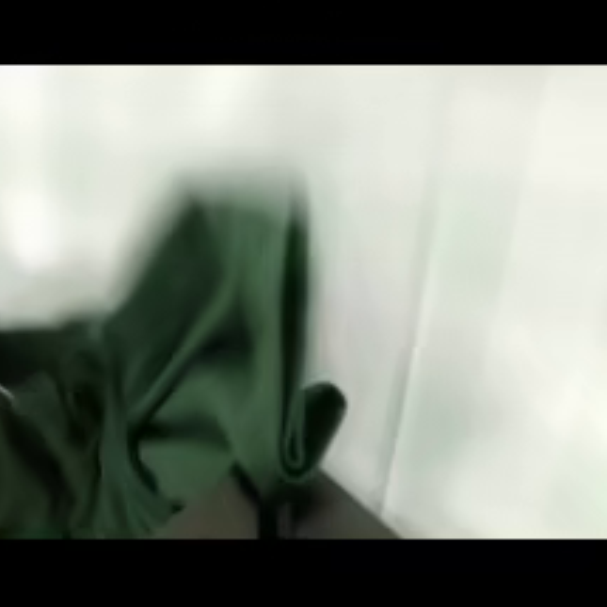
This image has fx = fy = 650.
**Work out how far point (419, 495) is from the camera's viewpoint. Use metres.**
Around 0.305 metres

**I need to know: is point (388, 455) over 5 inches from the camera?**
Yes

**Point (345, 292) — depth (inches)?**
Around 11.9 inches

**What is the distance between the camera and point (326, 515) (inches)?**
Around 5.5 inches

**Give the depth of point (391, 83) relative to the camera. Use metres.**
Around 0.270 metres

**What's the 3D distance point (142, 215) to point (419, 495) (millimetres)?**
Around 205 millimetres

